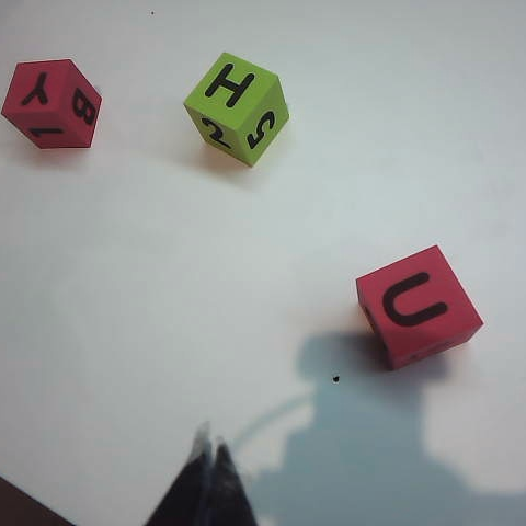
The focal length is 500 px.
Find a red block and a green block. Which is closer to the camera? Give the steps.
Red block: pixel (413, 300), depth: about 27.4 cm
Green block: pixel (236, 106), depth: about 34.5 cm
Compare the depths: 27.4 < 34.5
Closer to the camera: red block
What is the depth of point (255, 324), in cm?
34.0
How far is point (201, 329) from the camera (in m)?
0.348
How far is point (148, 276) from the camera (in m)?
0.371
